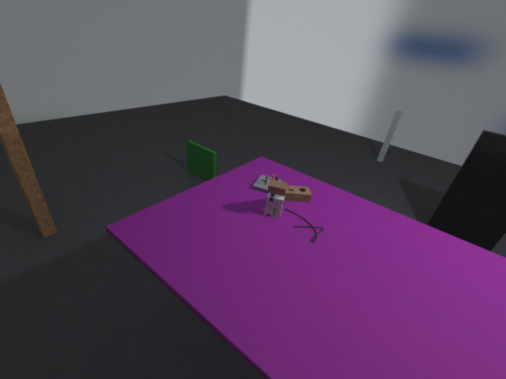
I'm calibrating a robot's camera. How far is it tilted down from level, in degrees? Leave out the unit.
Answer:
31
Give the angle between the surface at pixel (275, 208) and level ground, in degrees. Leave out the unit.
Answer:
90
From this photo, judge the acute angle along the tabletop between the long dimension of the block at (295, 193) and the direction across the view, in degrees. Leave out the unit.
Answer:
1
